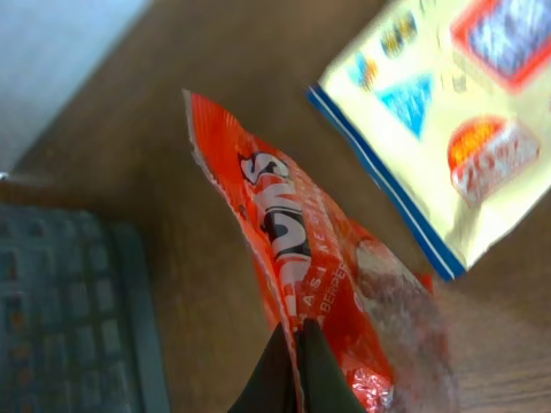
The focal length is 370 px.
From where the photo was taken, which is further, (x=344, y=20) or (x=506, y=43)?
(x=344, y=20)

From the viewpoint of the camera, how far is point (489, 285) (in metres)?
0.186

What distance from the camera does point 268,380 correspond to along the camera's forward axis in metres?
0.064

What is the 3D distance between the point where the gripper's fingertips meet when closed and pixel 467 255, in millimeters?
118

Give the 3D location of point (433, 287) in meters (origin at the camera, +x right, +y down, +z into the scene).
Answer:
(0.090, 0.046, 0.205)

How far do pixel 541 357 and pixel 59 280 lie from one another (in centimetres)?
33.9

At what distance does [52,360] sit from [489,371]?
30.3cm

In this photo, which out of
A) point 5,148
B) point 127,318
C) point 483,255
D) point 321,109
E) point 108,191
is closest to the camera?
point 483,255

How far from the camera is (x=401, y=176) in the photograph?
7.74 inches

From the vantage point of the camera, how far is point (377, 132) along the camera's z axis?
0.201 meters

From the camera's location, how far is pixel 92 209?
0.473 meters

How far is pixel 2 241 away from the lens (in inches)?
11.72

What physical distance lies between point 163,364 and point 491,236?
0.325 metres

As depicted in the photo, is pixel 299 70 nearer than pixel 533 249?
No

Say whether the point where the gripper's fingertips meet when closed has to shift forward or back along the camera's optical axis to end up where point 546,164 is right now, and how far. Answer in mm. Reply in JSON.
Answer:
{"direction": "forward", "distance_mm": 51}

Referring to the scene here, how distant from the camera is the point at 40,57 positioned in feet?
1.433

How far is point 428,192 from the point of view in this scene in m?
0.187

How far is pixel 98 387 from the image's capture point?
31.3cm

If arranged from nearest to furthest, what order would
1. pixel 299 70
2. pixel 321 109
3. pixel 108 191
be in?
pixel 321 109 → pixel 299 70 → pixel 108 191

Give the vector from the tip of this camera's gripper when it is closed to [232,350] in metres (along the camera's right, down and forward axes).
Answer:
(-0.041, 0.086, 0.219)

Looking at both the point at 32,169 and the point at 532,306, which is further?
the point at 32,169

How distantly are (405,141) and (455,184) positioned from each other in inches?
1.32

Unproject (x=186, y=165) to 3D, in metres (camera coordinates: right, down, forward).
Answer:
(-0.081, -0.038, 0.351)

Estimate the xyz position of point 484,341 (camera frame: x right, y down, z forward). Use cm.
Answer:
(11.1, 7.1, 18.8)

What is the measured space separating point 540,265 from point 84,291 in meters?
0.335

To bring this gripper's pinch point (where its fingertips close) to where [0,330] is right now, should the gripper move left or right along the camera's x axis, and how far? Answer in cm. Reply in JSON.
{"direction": "left", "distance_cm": 19.9}

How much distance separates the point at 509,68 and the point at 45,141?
0.604 meters
